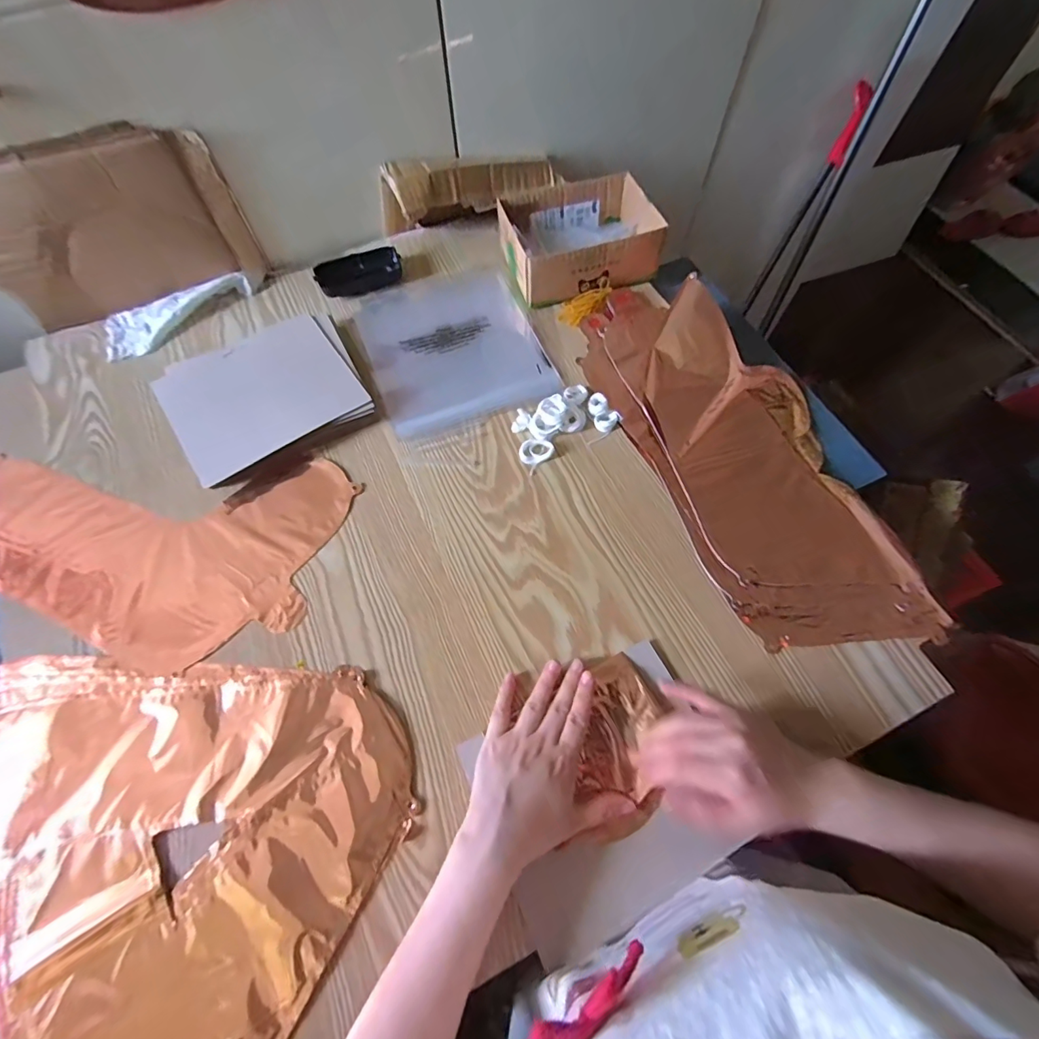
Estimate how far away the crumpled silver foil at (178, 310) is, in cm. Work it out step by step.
Endpoints: (104, 343), (253, 290)
Real size ≈ 20.0 cm
Size in pixels = √((253 - 104)² + (343 - 290)²) = 158 px
Focal length ≈ 470 px
Depth = focal length · real size / size in pixels = 470 · 20.0 / 158 = 59.5 cm
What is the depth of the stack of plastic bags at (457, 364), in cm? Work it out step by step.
Endpoints: (371, 378), (530, 325)
Real size ≈ 20.6 cm
Size in pixels = √((530 - 371)² + (378 - 325)²) = 168 px
Depth = focal length · real size / size in pixels = 470 · 20.6 / 168 = 57.6 cm
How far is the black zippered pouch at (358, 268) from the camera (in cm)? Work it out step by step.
Endpoints: (314, 279), (401, 257)
Real size ≈ 11.8 cm
Size in pixels = √((401 - 314)² + (279 - 257)²) = 90 px
Depth = focal length · real size / size in pixels = 470 · 11.8 / 90 = 61.6 cm
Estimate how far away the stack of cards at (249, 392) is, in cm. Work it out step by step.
Endpoints: (175, 436), (346, 352)
Real size ≈ 21.4 cm
Size in pixels = √((346 - 175)² + (436 - 352)²) = 191 px
Depth = focal length · real size / size in pixels = 470 · 21.4 / 191 = 52.7 cm
